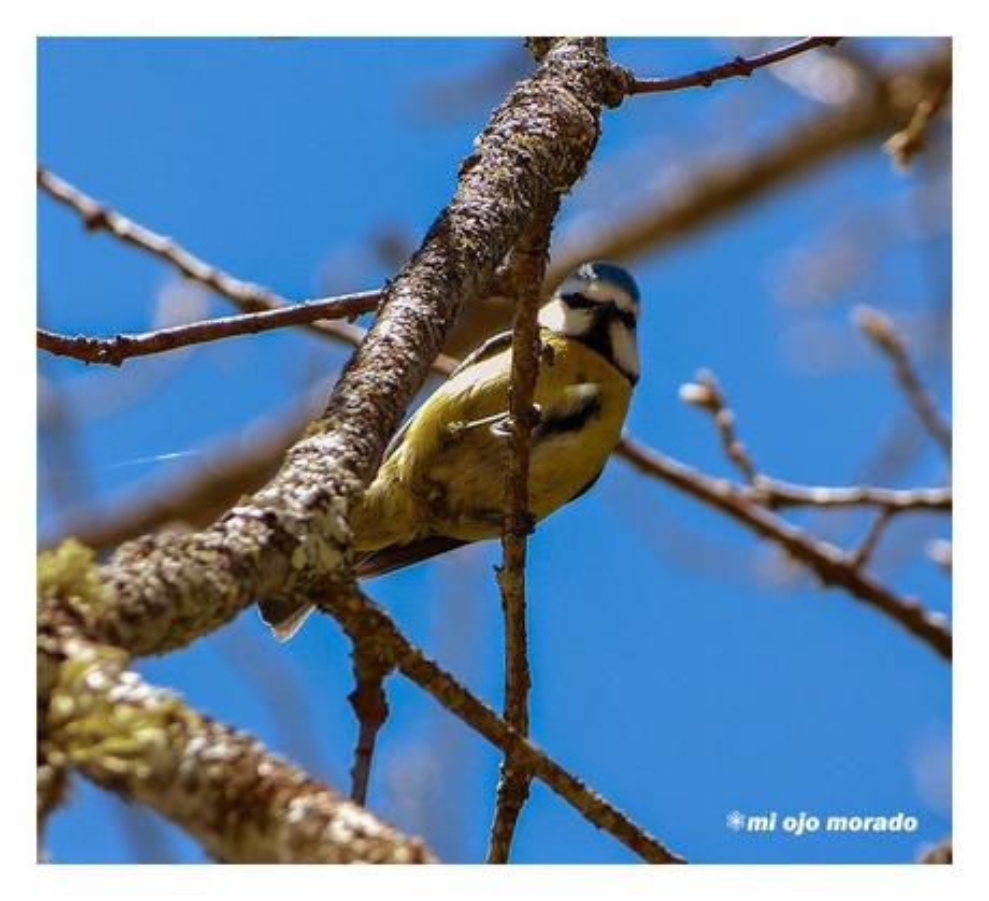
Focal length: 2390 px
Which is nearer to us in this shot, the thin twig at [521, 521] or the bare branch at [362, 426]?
the bare branch
